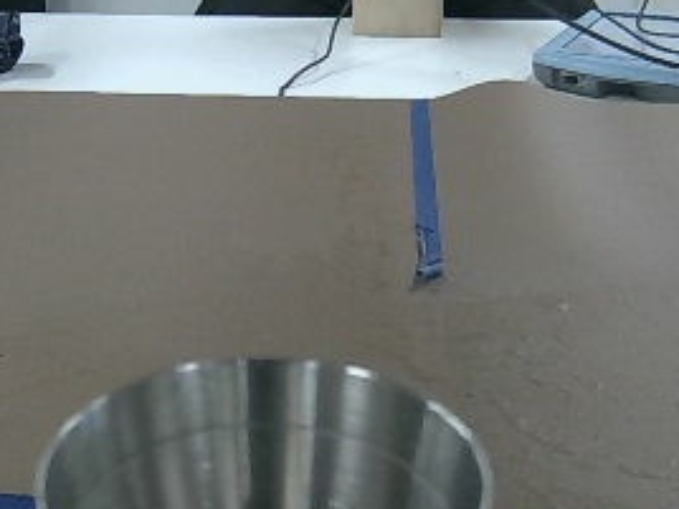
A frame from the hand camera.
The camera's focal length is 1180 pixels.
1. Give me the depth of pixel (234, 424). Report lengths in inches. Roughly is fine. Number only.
6
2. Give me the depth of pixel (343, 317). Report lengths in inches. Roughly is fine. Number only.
17
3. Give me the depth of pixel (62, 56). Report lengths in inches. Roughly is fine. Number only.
46
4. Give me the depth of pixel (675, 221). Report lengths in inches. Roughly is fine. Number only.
20
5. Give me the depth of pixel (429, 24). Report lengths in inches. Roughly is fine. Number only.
50
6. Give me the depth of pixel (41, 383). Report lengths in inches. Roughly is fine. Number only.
15
